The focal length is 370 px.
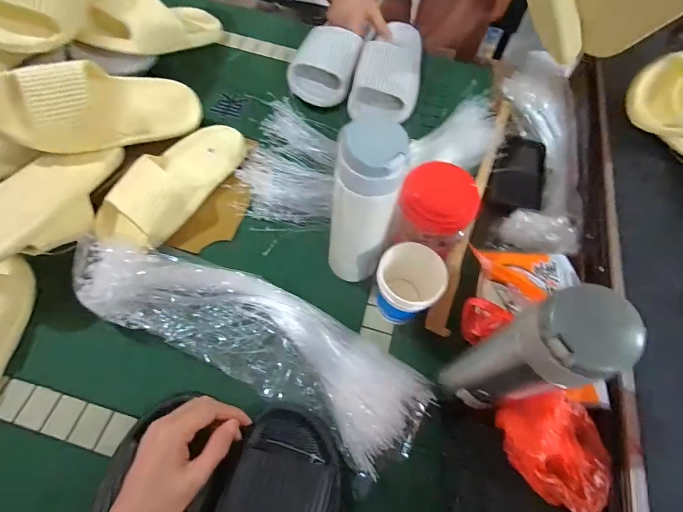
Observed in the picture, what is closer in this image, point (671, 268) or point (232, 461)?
point (232, 461)

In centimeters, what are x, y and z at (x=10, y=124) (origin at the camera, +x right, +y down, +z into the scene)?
(-43.3, -17.2, 48.8)

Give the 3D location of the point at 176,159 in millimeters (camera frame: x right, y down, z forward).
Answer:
(-240, -139, 540)

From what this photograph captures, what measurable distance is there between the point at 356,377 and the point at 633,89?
50.9 cm

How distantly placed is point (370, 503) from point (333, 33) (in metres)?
0.703

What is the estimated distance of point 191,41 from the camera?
653 millimetres

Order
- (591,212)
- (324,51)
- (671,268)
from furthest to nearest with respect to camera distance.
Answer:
(324,51) > (591,212) > (671,268)

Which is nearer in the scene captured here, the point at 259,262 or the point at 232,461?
the point at 232,461

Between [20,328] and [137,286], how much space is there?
14.3cm

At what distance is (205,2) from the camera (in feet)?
2.431

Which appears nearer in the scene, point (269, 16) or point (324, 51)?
point (324, 51)

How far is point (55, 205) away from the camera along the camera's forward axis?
43.2 cm

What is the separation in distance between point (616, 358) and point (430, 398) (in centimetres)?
20.4

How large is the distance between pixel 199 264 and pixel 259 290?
8.6 cm

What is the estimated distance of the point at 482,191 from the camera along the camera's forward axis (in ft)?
1.939

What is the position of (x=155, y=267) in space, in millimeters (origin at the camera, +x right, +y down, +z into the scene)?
(-222, 14, 446)

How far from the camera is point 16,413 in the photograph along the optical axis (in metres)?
0.399

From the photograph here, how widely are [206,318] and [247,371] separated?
7.9 centimetres

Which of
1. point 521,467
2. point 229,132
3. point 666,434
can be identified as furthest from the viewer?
point 229,132

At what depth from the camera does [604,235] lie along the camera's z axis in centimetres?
45.6

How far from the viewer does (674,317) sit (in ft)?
1.339

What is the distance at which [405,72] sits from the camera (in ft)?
2.168

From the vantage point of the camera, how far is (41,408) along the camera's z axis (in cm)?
40.3
